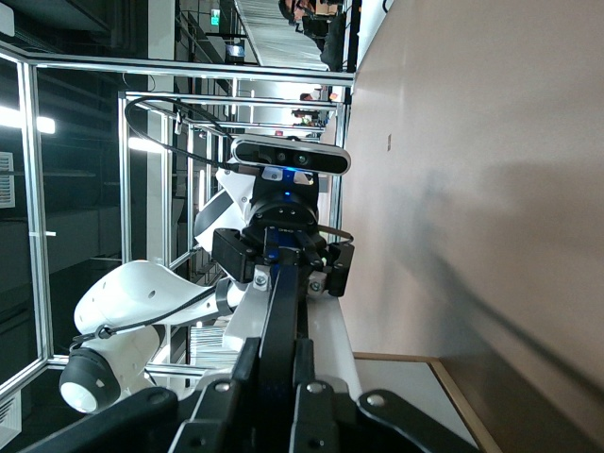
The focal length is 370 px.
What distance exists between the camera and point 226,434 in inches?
3.58

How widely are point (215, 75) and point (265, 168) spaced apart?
1.121m

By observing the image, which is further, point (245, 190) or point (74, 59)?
point (74, 59)

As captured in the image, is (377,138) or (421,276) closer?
(421,276)

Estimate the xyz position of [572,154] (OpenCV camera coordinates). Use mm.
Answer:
(154, -42, 207)

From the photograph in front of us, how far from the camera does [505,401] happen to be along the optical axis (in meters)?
0.257

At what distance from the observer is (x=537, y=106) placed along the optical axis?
241 millimetres

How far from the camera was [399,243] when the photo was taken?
0.561 m

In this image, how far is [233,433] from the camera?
0.097 m

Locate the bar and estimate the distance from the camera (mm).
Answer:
(281, 311), 171 mm

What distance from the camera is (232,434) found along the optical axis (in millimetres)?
97

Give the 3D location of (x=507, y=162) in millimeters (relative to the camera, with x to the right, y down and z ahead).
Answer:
(153, -49, 274)

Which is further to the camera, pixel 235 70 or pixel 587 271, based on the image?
pixel 235 70

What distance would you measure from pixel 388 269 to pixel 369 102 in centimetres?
47.0

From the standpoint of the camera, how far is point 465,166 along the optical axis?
1.135 feet

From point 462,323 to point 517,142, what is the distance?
0.164 metres

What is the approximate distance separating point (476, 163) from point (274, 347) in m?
0.265

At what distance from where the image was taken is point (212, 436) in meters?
0.090
